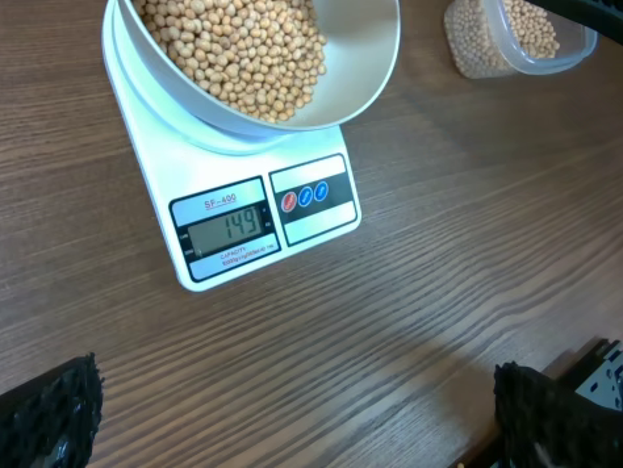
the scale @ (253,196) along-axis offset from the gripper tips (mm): 204
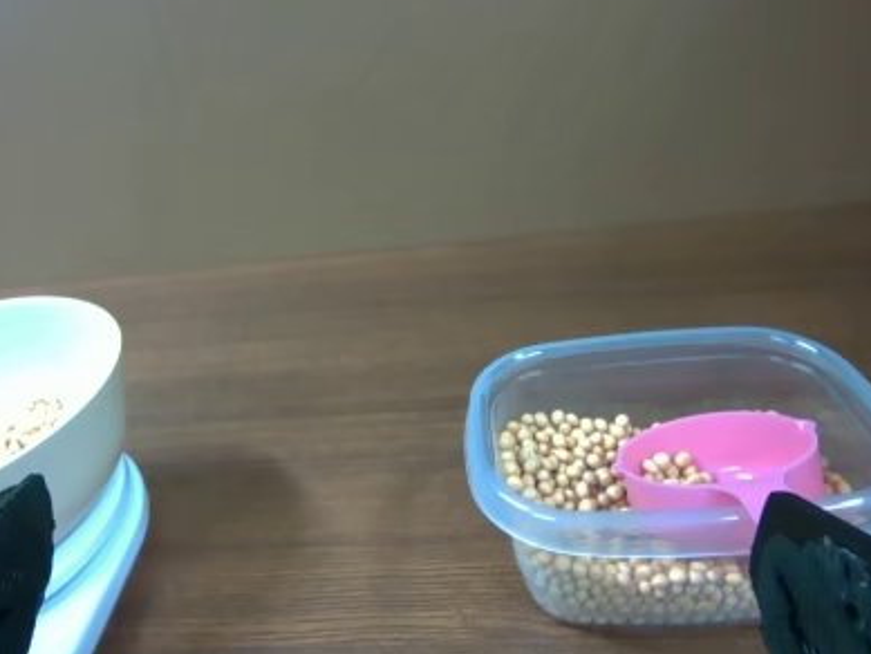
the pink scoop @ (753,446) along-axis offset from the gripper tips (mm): 171
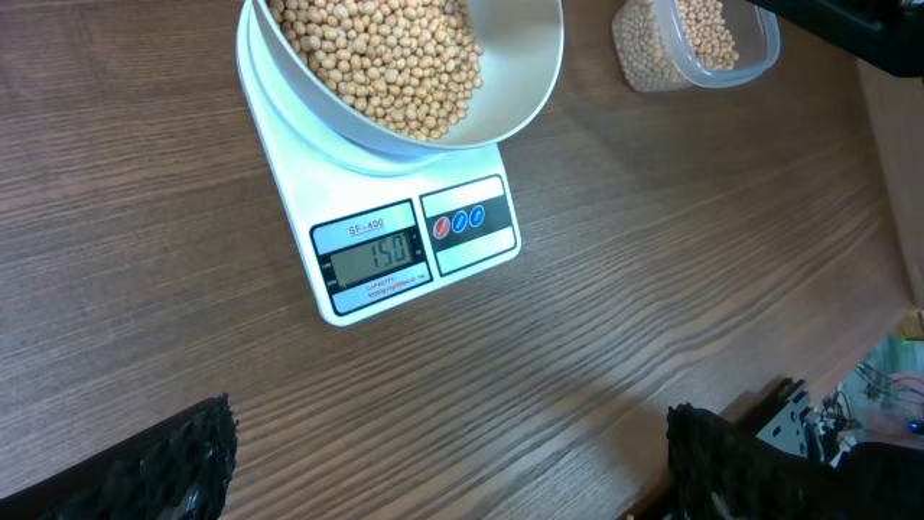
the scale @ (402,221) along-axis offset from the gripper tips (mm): 204
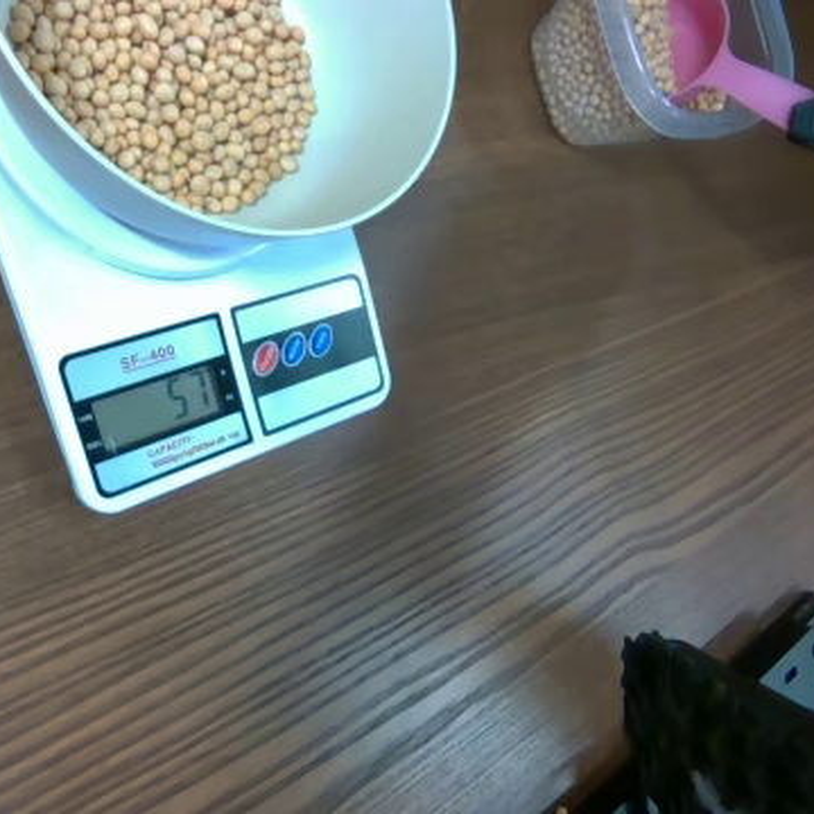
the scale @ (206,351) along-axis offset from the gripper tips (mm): 204
